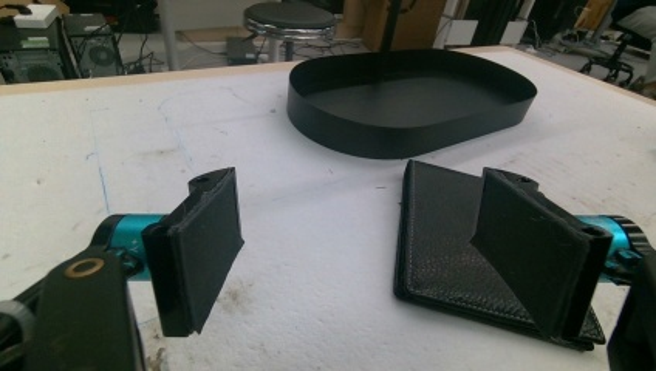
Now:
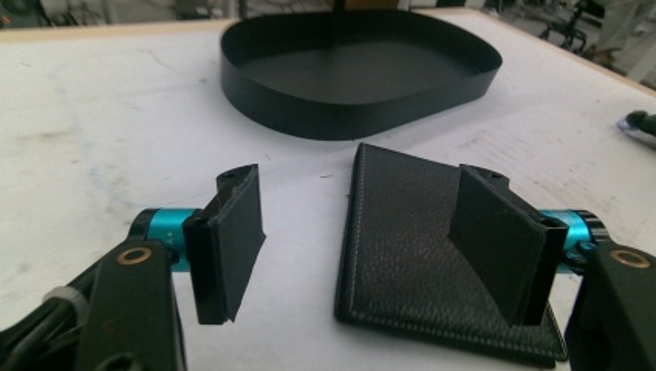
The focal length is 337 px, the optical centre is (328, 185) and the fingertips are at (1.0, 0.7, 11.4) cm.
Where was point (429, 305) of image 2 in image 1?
[475, 288]
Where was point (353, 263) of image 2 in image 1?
[409, 253]
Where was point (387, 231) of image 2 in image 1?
[436, 230]
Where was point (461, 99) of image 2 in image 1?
[500, 125]
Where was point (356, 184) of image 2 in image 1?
[408, 193]
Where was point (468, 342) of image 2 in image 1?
[510, 320]
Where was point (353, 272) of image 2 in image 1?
[409, 259]
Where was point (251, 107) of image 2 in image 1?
[315, 131]
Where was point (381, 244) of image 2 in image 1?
[432, 240]
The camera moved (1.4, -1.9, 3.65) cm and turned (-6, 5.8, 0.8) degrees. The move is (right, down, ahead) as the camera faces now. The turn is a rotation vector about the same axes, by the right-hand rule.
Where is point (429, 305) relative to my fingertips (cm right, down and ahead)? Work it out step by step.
Match in image 1: (475, 288)
Lens distortion: small
Without the rotation = (475, 288) rotated by (6, -5.8, -0.8) degrees = (434, 246)
Disparity in y = 246 - 305 = -59 px
Pixels from centre = 246 - 185 = 61 px
Depth = (focal length * move down - pixels from centre * move ahead) / disparity = (337 * (-1.9) - 61 * 3.65) / (-59) = (-640.3 - 222.65) / (-59) = -862.95 / (-59) = 14.6 cm
Right of the camera = (x - centre x) * depth / focal length = (429 - 328) * 14.6 / 337 = 4.4 cm
Down from the camera = (y - centre y) * depth / focal length = (305 - 185) * 14.6 / 337 = 5.2 cm
Offset = (right, down, depth) - fingertips = (4.4, 5.2, 14.6) - (1.0, 0.7, 11.4) = (3.4, 4.5, 3.2) cm
Between the fingers? no
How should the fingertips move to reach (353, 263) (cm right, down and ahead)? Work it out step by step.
Match in image 1: (409, 253)
Lens distortion: small
Without the rotation = (409, 253) rotated by (6, -5.8, -0.8) degrees = (373, 215)
Disparity in y = 215 - 263 = -48 px
Pixels from centre = 215 - 185 = 30 px
Depth = (focal length * move down - pixels from centre * move ahead) / disparity = (337 * (-1.9) - 30 * 3.65) / (-48) = (-640.3 - 109.5) / (-48) = -749.8 / (-48) = 15.6 cm
Right of the camera = (x - centre x) * depth / focal length = (353 - 328) * 15.6 / 337 = 1.2 cm
Down from the camera = (y - centre y) * depth / focal length = (263 - 185) * 15.6 / 337 = 3.6 cm
Offset = (right, down, depth) - fingertips = (1.2, 3.6, 15.6) - (1.0, 0.7, 11.4) = (0.2, 2.9, 4.2) cm
Between the fingers? no
